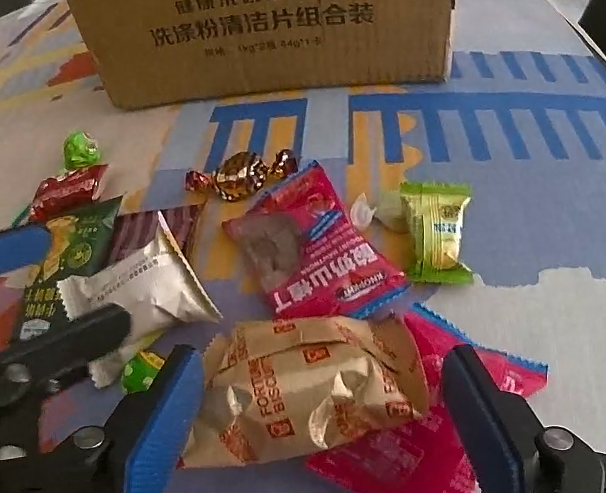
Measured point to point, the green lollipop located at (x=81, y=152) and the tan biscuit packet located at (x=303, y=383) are 20.9 cm apart.
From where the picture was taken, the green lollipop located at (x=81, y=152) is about 24.0 cm away.
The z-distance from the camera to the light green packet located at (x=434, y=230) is 16.8 cm.
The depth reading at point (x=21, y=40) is 48.8 cm.
